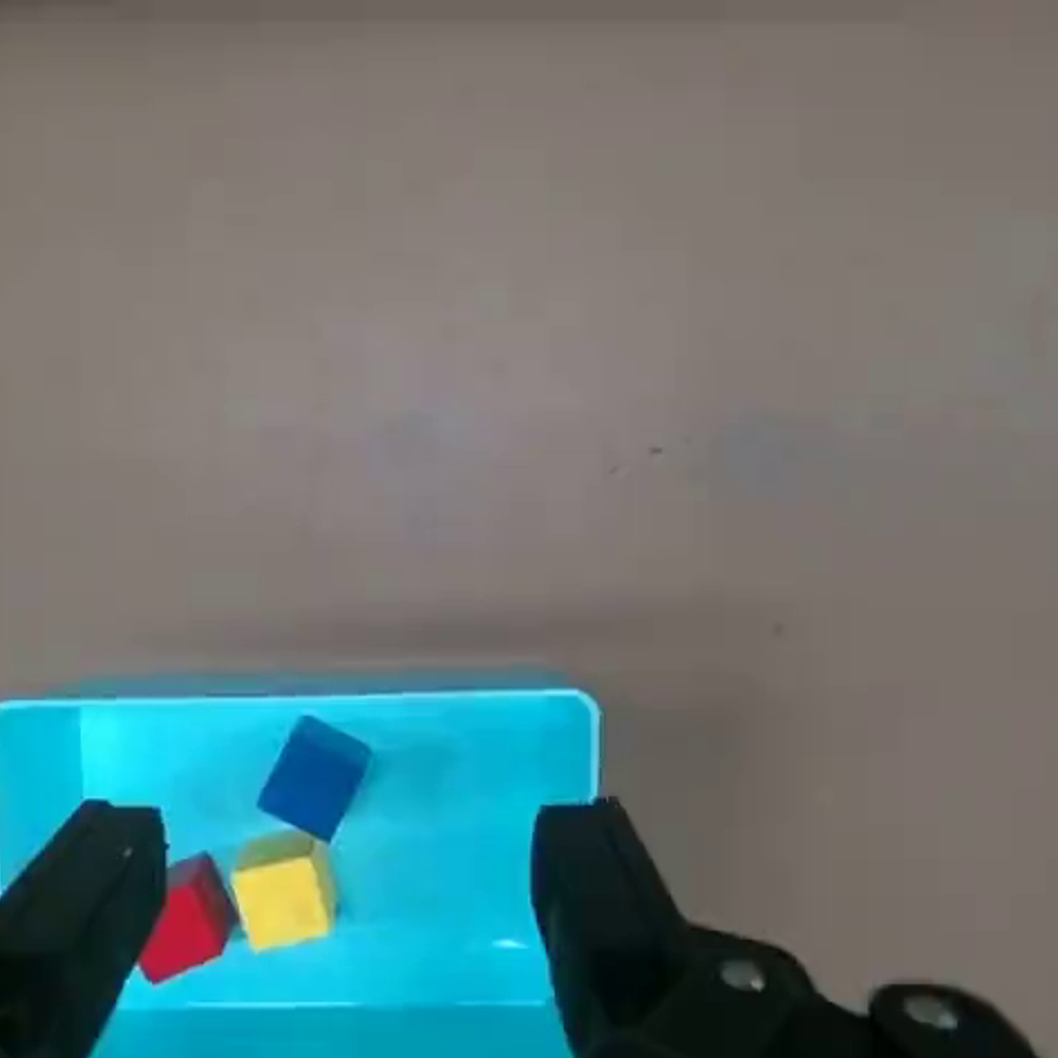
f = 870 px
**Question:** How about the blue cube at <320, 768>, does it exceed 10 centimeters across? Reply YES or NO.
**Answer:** NO.

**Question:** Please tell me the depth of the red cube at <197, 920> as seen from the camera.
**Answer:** Estimated at 50.1 centimeters.

